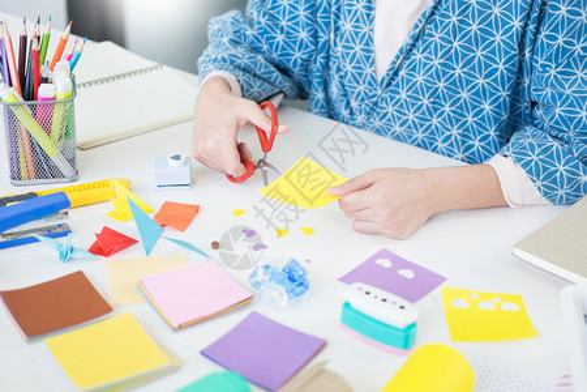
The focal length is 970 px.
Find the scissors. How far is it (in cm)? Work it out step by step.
Pixel: (265, 149)
Endpoints: (241, 182), (274, 106)
Apparent size = √((274 - 241)² + (182 - 106)²) = 83 px
True size ≈ 7.9 cm
Distance from the camera = focal length × true size / apparent size = 970 × 7.9 / 83 = 92.3 cm
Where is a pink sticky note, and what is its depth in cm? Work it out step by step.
Pixel: (193, 293)
Endpoints: (145, 294), (252, 294)
Apparent size = 252 - 145 = 107 px
True size ≈ 8.2 cm
Distance from the camera = focal length × true size / apparent size = 970 × 8.2 / 107 = 74.3 cm
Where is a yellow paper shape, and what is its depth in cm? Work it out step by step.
Pixel: (485, 315)
Endpoints: (445, 309), (532, 326)
Apparent size = √((532 - 445)² + (326 - 309)²) = 89 px
True size ≈ 6.8 cm
Distance from the camera = focal length × true size / apparent size = 970 × 6.8 / 89 = 74.1 cm
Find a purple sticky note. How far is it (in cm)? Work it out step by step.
Pixel: (395, 276)
Endpoints: (348, 272), (440, 284)
Apparent size = √((440 - 348)² + (284 - 272)²) = 93 px
True size ≈ 7.4 cm
Distance from the camera = focal length × true size / apparent size = 970 × 7.4 / 93 = 77.2 cm
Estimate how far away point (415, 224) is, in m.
0.845
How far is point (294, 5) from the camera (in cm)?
106.9
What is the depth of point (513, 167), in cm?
90.4
